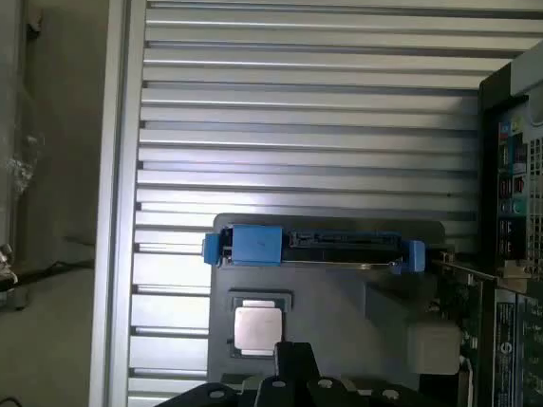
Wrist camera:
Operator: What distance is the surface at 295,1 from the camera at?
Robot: 370 mm
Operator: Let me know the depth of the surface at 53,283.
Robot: 1181 mm
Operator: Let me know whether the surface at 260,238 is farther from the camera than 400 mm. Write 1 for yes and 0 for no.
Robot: 0
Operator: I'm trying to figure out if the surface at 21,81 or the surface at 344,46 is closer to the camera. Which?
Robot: the surface at 344,46
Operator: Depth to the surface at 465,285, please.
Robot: 282 mm
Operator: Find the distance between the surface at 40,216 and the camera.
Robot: 1201 mm
